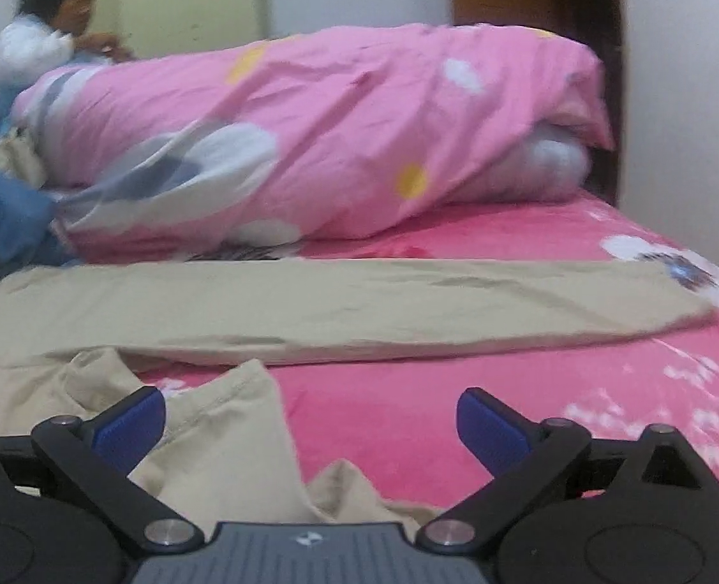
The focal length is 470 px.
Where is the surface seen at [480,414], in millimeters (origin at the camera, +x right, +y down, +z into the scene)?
(33, 33, 126)

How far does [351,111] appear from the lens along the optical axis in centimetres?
62.1

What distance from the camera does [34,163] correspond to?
0.582m

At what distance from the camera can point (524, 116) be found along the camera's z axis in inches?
28.81

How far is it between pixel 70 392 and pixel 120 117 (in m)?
0.389

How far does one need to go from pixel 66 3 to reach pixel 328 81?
98.9 cm

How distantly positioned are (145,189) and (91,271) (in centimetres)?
14.1

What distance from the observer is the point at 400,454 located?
27.1cm

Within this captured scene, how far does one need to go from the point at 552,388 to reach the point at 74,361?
14.17 inches

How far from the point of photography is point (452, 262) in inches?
21.40

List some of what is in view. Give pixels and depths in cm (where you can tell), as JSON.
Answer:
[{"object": "trousers", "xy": [339, 312], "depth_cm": 44.1}, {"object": "person", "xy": [52, 41]}, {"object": "rolled pink quilt", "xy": [333, 137], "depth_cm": 59.7}]

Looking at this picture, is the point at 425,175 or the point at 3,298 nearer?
the point at 3,298

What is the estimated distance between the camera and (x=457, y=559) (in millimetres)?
58

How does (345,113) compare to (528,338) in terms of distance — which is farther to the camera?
(345,113)

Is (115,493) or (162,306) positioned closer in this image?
(115,493)

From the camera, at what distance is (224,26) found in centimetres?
235.2

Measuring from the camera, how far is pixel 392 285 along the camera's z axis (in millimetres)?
498

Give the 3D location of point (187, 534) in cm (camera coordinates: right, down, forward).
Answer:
(-2.4, 3.5, 6.0)
